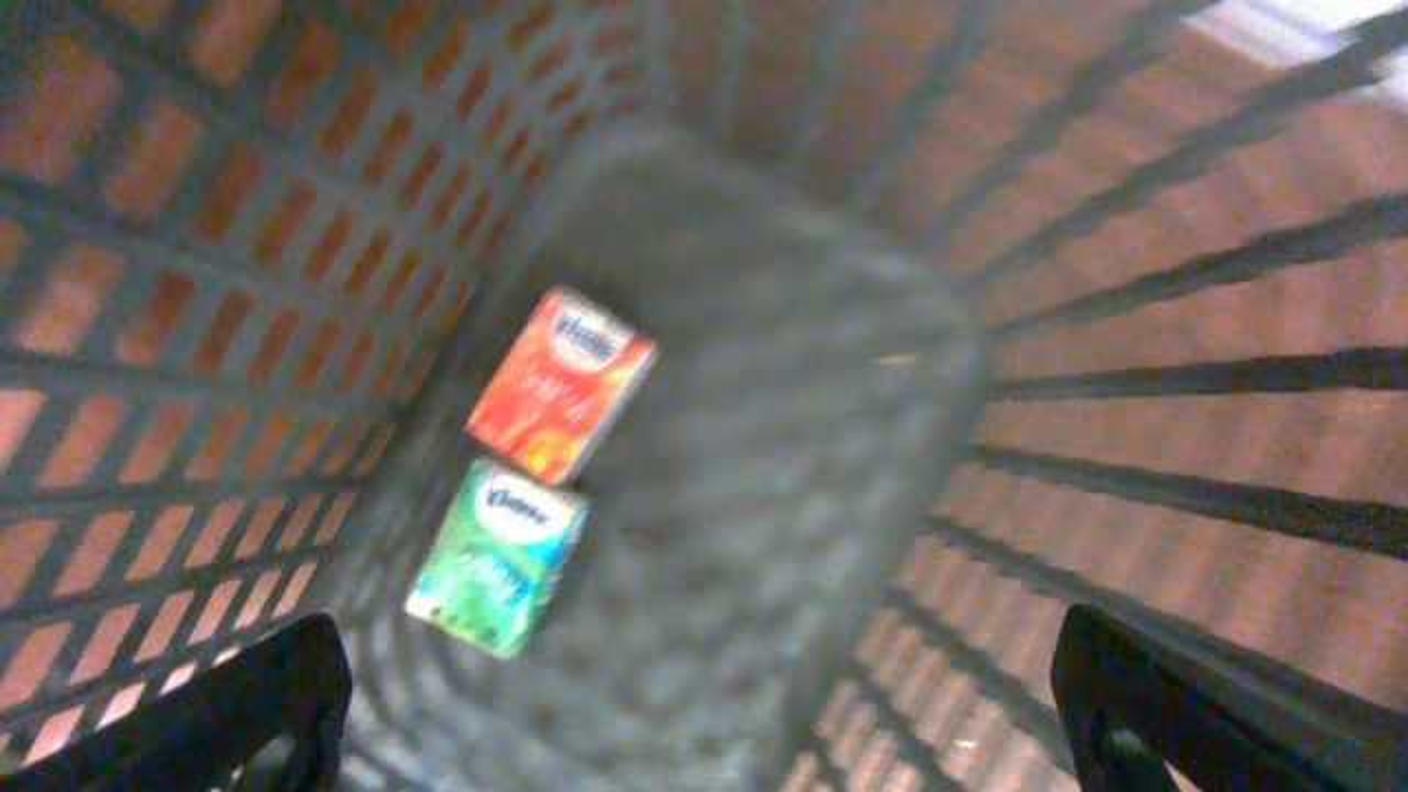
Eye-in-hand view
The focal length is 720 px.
Prompt: The orange pack at pixel column 564, row 383 remains still. In the picture, must the green pack at pixel column 500, row 557 travel down or up to get to it?
A. up
B. down
Response: A. up

Prompt: Is the orange pack at pixel column 564, row 383 under 28 mm wide?
A. No
B. Yes
Response: A. No

